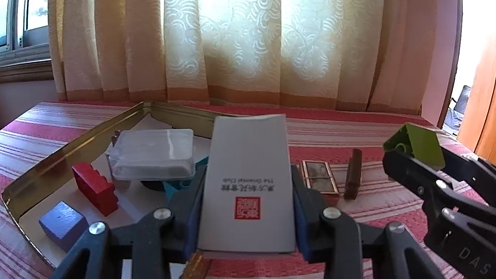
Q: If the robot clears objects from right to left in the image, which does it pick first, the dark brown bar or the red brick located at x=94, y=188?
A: The dark brown bar.
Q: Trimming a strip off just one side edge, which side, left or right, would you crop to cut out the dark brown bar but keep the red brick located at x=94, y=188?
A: Right.
